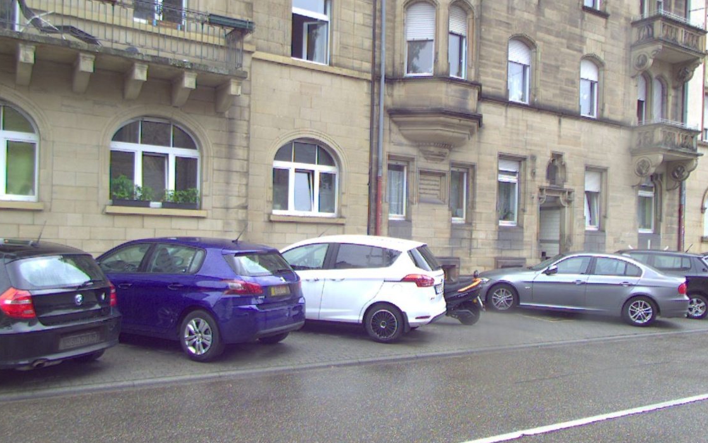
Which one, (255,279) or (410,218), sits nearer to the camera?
(255,279)

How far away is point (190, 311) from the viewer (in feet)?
25.5

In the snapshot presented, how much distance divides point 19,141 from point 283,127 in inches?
231

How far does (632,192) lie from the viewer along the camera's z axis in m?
23.5

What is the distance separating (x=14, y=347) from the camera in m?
5.97

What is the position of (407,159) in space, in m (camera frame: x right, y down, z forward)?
(1.49, -1.68, 17.71)

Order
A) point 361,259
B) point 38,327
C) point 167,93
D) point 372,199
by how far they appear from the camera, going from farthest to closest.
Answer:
point 372,199 → point 167,93 → point 361,259 → point 38,327

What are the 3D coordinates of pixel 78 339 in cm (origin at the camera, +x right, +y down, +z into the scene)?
(-291, 119, 644)

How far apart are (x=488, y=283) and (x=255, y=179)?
617cm

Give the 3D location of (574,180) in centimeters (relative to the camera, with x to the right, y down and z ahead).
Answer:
(753, -131, 2164)

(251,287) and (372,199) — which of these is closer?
(251,287)

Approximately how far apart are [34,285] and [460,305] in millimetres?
7725

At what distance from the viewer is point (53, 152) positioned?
39.5 ft

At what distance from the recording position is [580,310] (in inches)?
558

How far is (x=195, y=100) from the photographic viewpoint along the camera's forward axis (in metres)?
13.7

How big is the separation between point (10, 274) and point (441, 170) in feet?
45.1

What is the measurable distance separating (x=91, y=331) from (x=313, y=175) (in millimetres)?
9887

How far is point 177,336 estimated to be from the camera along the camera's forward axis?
25.5ft

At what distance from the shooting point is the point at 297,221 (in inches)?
612

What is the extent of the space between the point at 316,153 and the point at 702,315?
1004 centimetres

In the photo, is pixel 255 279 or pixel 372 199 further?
pixel 372 199

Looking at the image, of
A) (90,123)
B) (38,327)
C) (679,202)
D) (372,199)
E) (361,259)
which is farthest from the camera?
(679,202)

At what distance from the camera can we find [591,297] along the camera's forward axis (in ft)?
43.6
